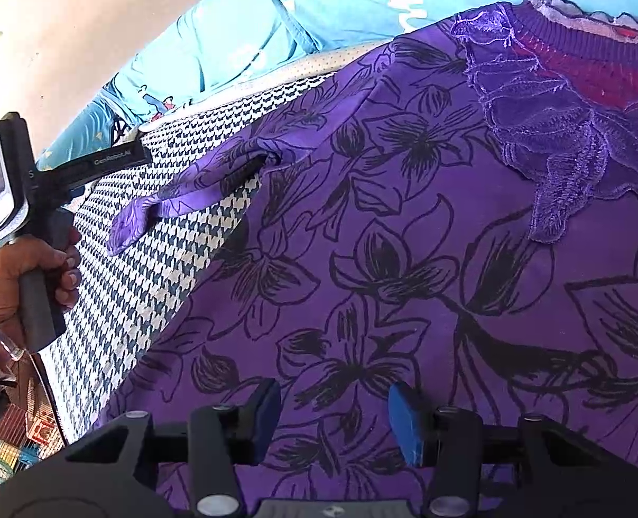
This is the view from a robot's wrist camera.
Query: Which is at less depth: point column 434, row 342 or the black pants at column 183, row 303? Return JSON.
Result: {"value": null}
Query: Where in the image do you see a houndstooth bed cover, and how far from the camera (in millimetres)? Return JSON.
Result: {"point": [156, 274], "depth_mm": 386}
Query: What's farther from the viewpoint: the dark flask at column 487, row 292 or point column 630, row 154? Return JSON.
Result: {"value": null}
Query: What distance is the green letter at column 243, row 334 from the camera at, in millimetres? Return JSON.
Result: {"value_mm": null}
